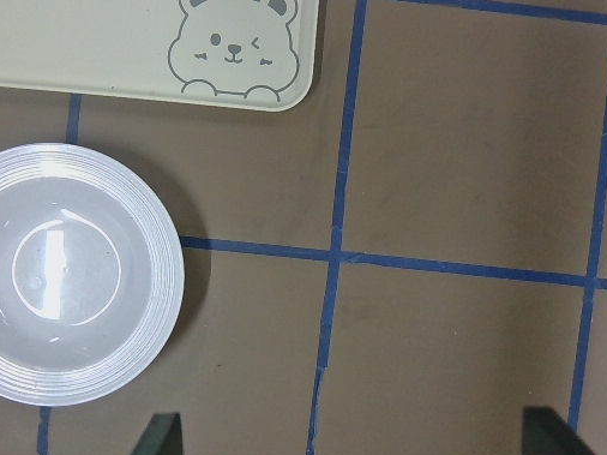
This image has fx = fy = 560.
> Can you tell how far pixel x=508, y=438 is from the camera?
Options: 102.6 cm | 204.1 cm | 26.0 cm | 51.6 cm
51.6 cm
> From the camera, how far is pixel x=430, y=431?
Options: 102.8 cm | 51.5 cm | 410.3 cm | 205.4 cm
51.5 cm
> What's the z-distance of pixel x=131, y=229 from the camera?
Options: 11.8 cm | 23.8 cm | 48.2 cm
48.2 cm
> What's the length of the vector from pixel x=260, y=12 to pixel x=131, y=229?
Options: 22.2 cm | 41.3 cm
22.2 cm
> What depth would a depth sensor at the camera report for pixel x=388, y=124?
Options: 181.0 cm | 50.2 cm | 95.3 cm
50.2 cm
